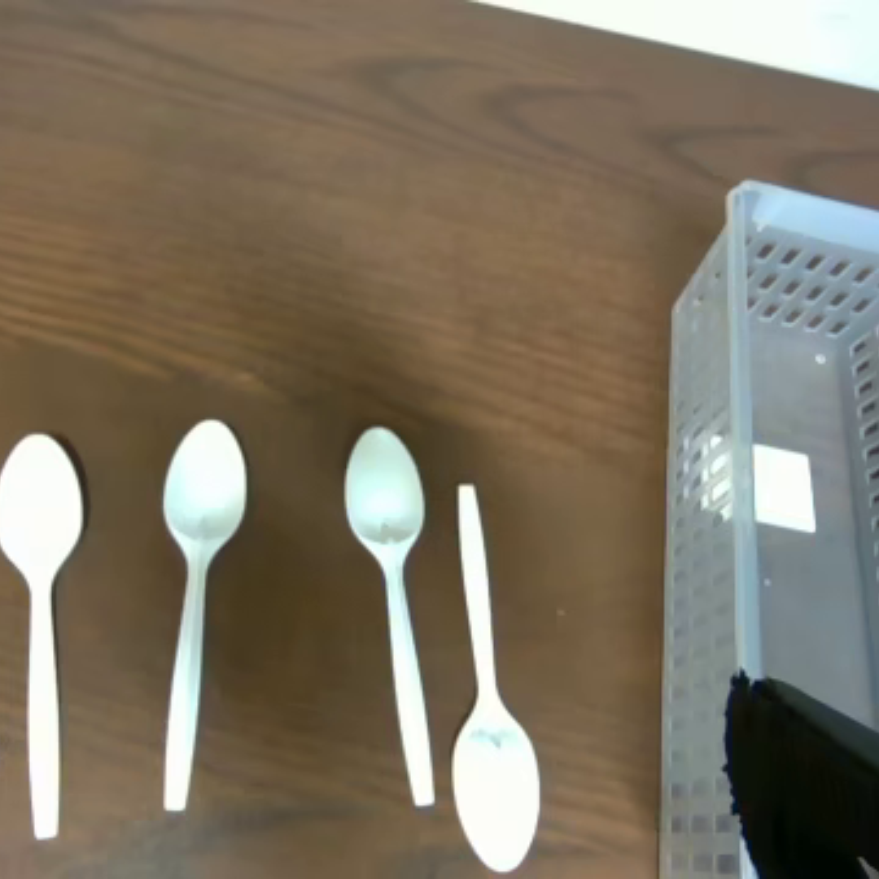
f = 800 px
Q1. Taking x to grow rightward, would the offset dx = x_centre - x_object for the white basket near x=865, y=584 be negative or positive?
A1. Negative.

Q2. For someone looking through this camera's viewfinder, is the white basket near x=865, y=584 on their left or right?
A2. Right.

